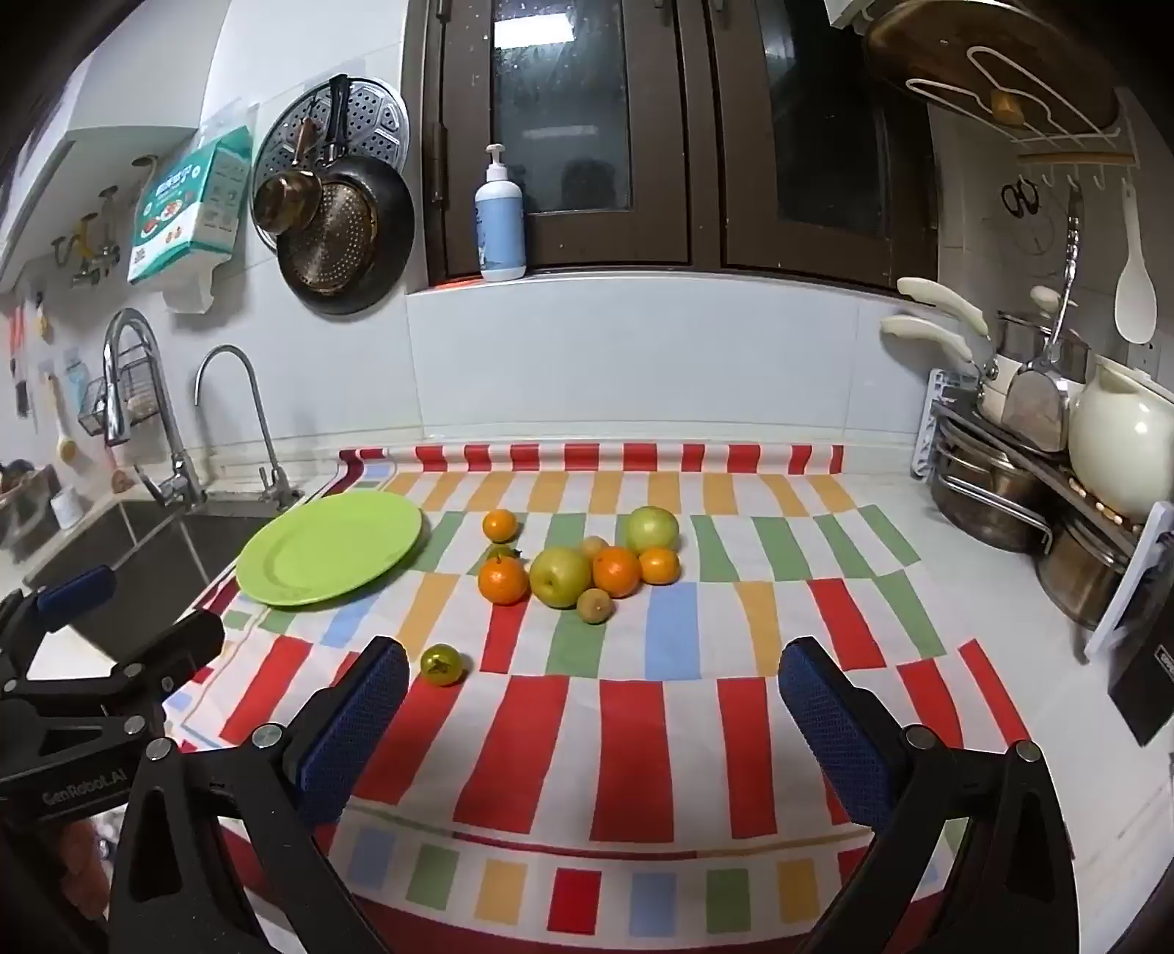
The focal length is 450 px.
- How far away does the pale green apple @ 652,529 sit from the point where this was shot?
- 15.6 in
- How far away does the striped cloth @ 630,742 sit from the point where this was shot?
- 9.8 in
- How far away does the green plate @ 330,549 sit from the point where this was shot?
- 17.0 in
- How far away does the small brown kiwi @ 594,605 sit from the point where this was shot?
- 13.2 in
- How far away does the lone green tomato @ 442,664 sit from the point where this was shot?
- 11.1 in
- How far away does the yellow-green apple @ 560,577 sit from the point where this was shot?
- 13.5 in
